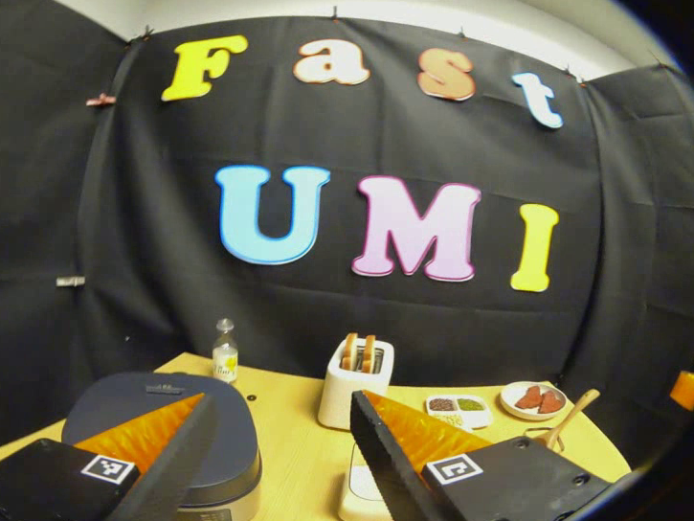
[request] Guess how far the surface at (361, 128) is from the lens.
[reply] 82.2 cm
[request] What's the camera's distance to the surface at (388, 467)?
[reply] 8.1 cm
[request] Ranking the surface at (191, 103) and the surface at (229, 389) by distance from the camera, which comes out farther?
[reply] the surface at (191, 103)
[request] I want to know how far the surface at (388, 467) is from the surface at (229, 389).
[reply] 39.8 cm
[request] Find the distance between the surface at (191, 103) and the surface at (361, 128).
[reply] 57.2 cm
[request] Who's closer to the camera, the surface at (316, 50) or the surface at (366, 413)?
[reply] the surface at (366, 413)
[request] Measure how far the surface at (316, 50) and the surface at (366, 413) are from each other.
[reply] 111.2 cm
